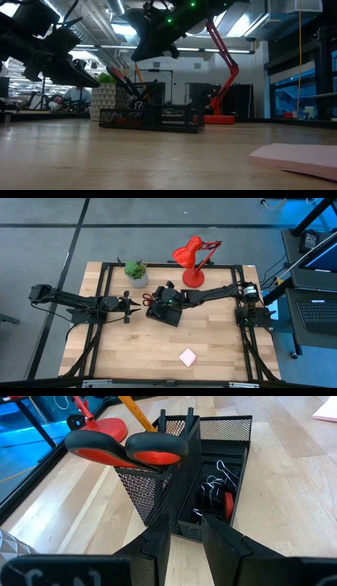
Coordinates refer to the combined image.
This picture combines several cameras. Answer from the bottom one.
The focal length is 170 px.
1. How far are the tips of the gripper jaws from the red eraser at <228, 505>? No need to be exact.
10cm.
